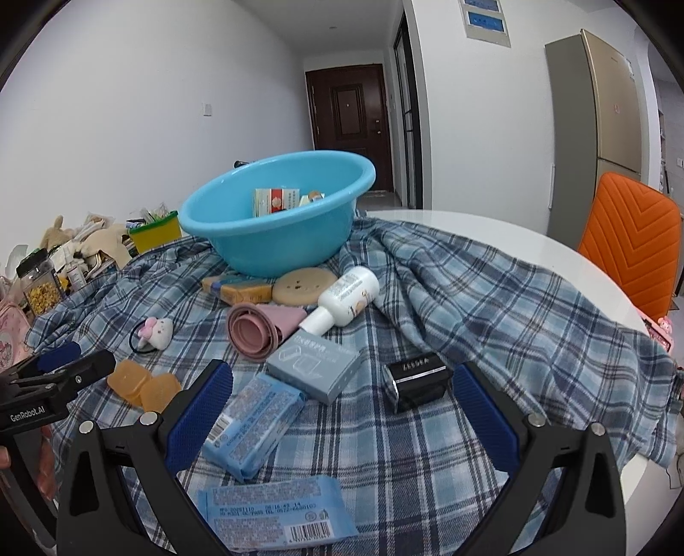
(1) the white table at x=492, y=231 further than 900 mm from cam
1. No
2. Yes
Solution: 1
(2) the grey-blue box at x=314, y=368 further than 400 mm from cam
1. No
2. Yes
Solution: 1
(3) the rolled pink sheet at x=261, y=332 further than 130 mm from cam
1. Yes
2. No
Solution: 1
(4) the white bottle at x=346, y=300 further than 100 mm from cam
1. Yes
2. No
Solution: 1
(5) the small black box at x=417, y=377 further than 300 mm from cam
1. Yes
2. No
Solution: 2
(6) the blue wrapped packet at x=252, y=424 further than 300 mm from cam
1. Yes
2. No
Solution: 2
